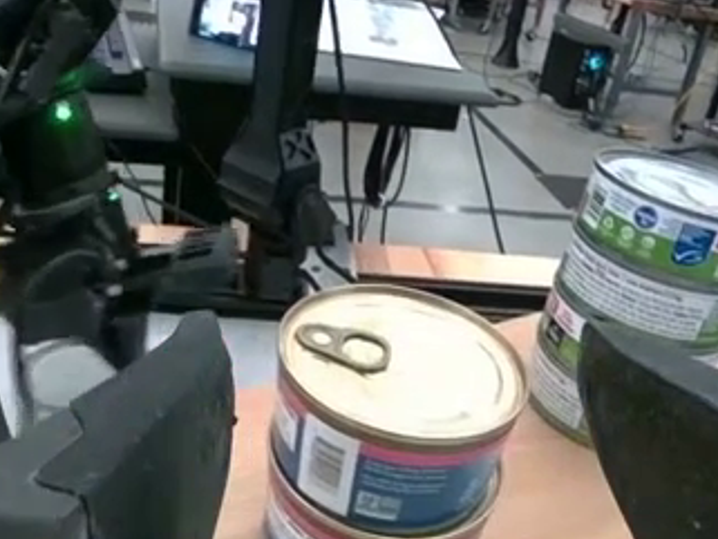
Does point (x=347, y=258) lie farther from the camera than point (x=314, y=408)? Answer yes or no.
yes
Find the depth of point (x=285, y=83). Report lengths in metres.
approx. 0.572 m
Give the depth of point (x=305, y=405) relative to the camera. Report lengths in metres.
approx. 0.225 m
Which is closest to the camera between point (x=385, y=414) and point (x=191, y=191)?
point (x=385, y=414)
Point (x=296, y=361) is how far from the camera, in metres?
approx. 0.235 m
